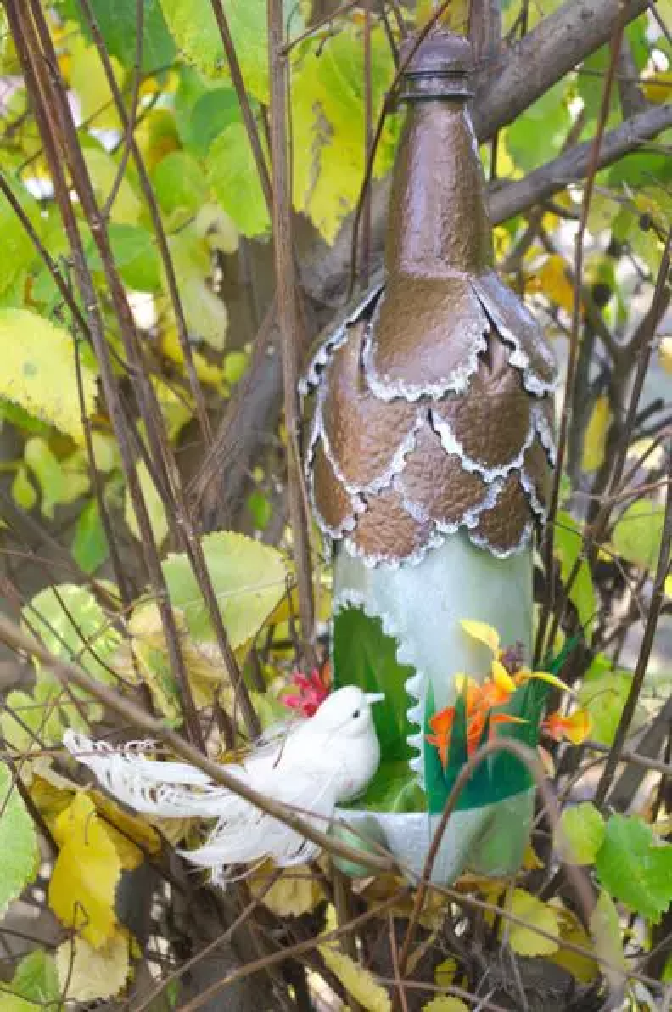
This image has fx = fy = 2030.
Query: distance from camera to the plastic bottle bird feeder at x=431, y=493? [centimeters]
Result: 83.1 centimeters
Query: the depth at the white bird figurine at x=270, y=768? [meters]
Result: 0.839 meters
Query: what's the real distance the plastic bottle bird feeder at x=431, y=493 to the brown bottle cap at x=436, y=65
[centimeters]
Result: 17.3 centimeters
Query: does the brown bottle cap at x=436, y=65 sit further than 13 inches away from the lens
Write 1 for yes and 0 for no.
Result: 1
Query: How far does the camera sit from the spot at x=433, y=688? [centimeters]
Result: 84.7 centimeters
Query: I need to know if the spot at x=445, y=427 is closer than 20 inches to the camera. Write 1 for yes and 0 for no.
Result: 0
